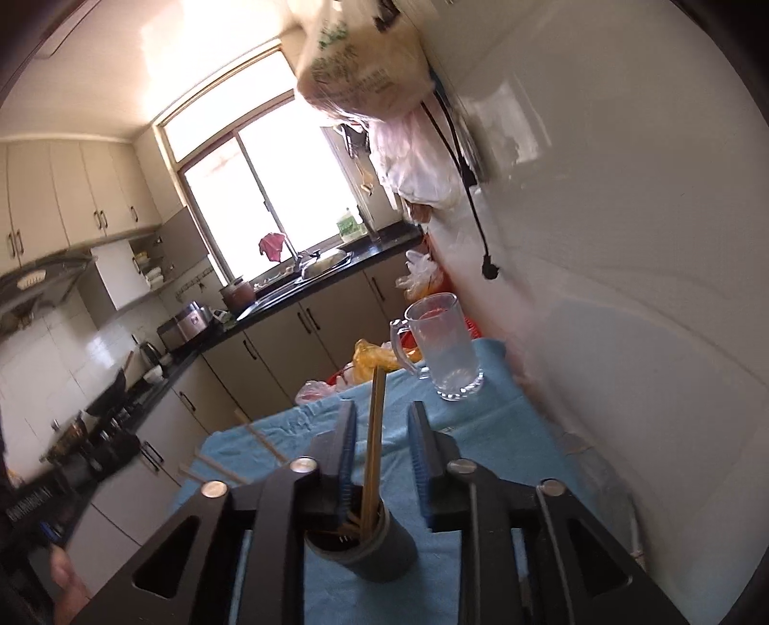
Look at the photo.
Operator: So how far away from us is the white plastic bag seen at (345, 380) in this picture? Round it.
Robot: 0.95 m from the camera.
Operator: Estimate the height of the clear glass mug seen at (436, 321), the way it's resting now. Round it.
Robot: It's 0.14 m tall.
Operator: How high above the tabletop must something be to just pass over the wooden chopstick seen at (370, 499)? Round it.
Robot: It reaches 0.20 m.
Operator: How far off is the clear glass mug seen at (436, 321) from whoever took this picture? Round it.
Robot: Depth: 0.39 m.
